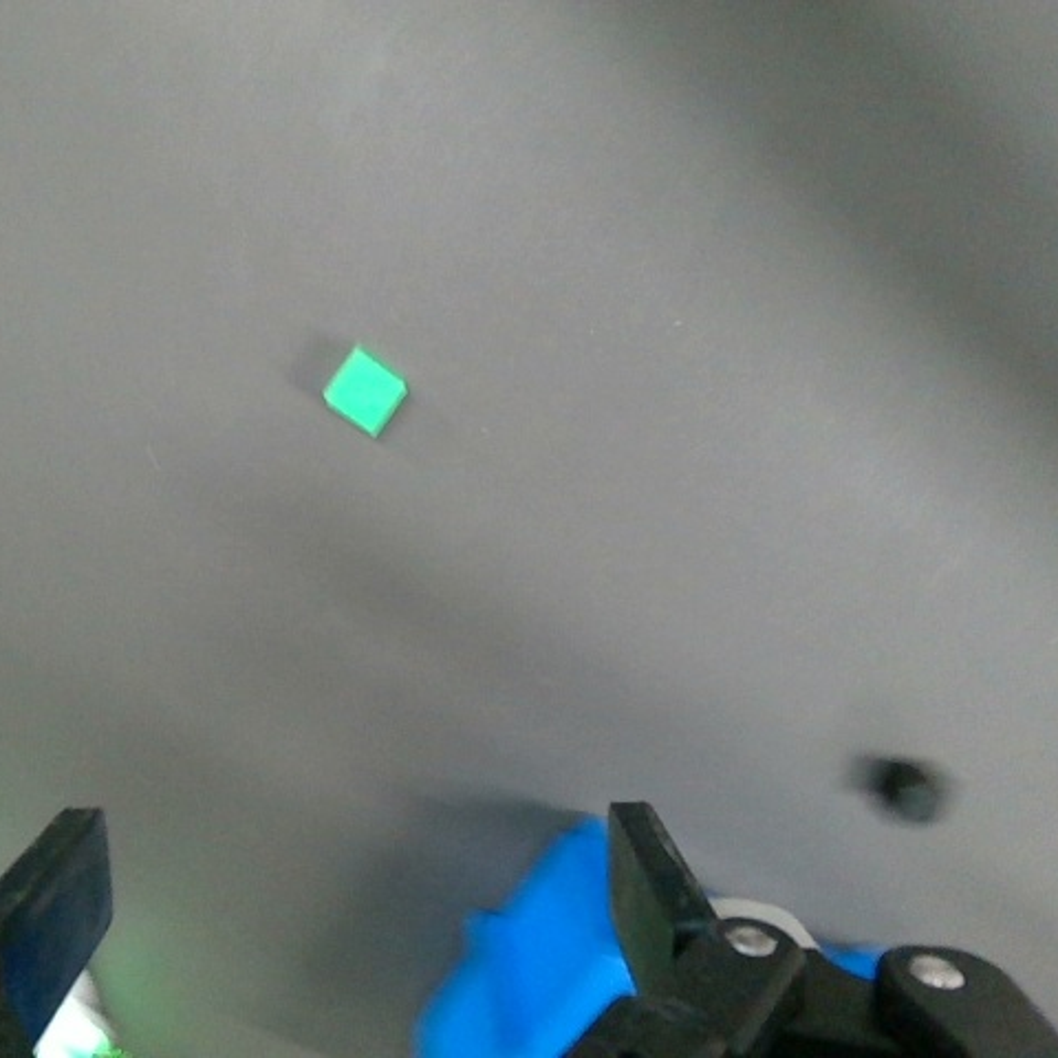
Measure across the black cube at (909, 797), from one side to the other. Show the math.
True size ≈ 4.6 cm
Opposite edges: (909, 761), (909, 821)
Apparent size = 821 - 761 = 60 px
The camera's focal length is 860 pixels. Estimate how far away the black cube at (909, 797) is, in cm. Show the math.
Depth = focal length · true size / apparent size = 860 · 4.6 / 60 = 65.9 cm
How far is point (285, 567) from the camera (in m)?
0.57
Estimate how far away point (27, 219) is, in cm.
49.5
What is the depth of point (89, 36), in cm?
46.5
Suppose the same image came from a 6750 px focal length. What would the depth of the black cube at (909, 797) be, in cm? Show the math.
Depth = focal length · true size / apparent size = 6750 · 4.6 / 60 = 517.5 cm
